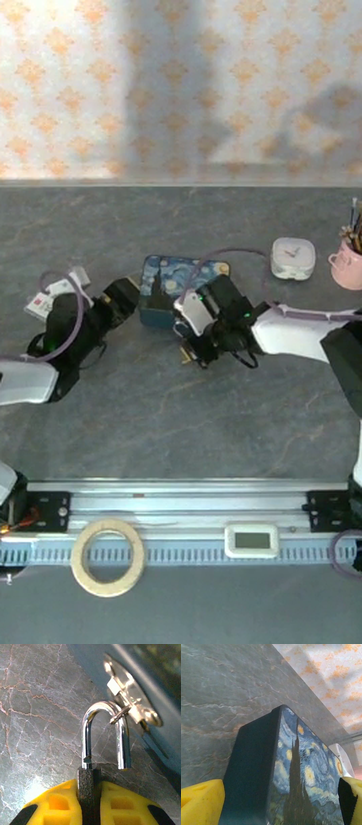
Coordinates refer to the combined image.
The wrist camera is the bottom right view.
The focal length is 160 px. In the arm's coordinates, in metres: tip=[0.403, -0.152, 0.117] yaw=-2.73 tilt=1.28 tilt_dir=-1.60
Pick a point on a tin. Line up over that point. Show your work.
Tin: pixel (307, 775)
Where the gripper would land: (189, 803)
Offset right in the image ≈ 0.081 m
Offset up in the image ≈ 0.031 m
Image right, in the arm's axes = (cos(yaw), sin(yaw)) = (cos(-2.73), sin(-2.73)) = (-0.916, -0.400)
Image up, in the arm's axes = (-sin(yaw), cos(yaw)) = (0.400, -0.916)
Move = offset right × image right + offset up × image up = 0.081 × (-0.916, -0.400) + 0.031 × (0.400, -0.916) = (-0.062, -0.061) m
Goal = tip + move = (0.403, -0.152) + (-0.062, -0.061) = (0.341, -0.213) m
Length of the move = √((-0.062)² + (-0.061)²) = 0.087 m
Lined up before the move (within 0.02 m)? 0.087 ≥ 0.02, so no
